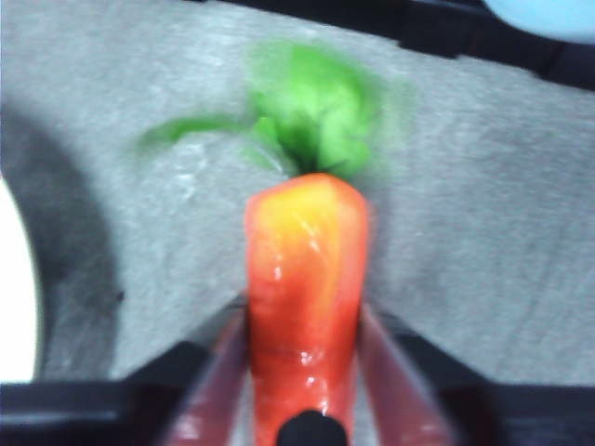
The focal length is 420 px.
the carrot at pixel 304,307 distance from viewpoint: 11 cm
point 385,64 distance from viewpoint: 17 cm
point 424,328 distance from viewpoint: 14 cm
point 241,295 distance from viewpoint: 14 cm
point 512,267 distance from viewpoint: 15 cm
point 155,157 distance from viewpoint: 16 cm
